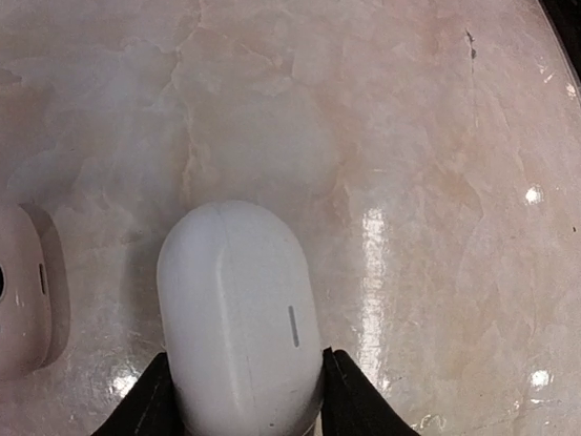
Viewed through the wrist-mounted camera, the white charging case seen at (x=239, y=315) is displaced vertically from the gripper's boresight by 2.8 centimetres up.
